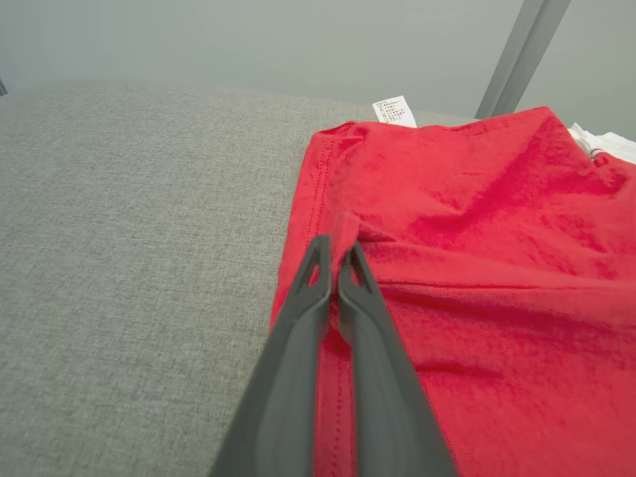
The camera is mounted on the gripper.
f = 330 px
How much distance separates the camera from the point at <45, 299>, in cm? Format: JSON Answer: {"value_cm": 13.8}
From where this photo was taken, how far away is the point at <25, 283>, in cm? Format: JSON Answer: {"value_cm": 14.2}
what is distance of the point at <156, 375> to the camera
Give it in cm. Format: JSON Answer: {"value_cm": 12.1}
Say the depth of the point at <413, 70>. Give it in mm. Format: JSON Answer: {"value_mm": 559}
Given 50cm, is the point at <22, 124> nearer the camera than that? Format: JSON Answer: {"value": true}
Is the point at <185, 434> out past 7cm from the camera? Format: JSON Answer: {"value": true}
